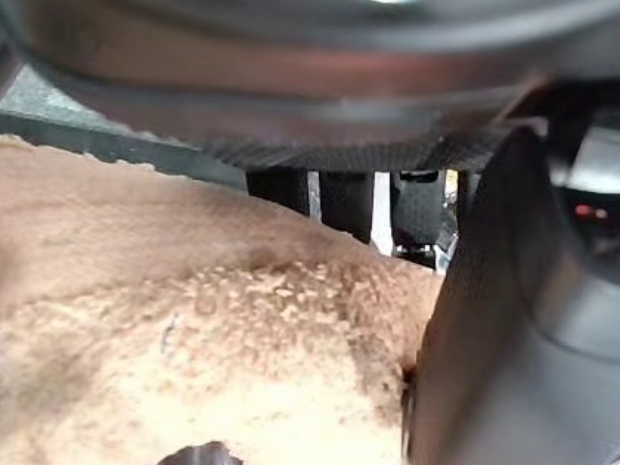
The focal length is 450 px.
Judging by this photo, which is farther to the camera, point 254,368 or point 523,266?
point 254,368

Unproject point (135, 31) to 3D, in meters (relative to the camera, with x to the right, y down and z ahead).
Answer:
(-0.018, -0.021, 0.053)

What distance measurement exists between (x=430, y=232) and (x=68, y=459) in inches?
4.31

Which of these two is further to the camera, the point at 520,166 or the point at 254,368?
the point at 254,368

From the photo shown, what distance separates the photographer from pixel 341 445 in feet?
0.281

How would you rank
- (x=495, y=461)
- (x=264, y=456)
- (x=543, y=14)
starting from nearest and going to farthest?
(x=543, y=14), (x=495, y=461), (x=264, y=456)

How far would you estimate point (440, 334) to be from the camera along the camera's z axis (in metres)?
0.071

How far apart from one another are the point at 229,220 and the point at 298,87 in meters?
0.037

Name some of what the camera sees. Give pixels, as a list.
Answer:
- cloth (169, 349)

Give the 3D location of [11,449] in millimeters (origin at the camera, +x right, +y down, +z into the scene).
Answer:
(-59, 43, 91)

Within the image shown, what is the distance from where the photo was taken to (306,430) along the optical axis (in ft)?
0.272

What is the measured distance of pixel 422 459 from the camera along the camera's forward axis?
0.078m

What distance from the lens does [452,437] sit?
69 mm

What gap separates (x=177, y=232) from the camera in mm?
87

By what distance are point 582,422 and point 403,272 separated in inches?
1.79

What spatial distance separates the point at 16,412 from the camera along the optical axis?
8.9cm

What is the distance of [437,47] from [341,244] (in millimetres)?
47

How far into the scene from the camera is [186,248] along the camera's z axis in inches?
3.37
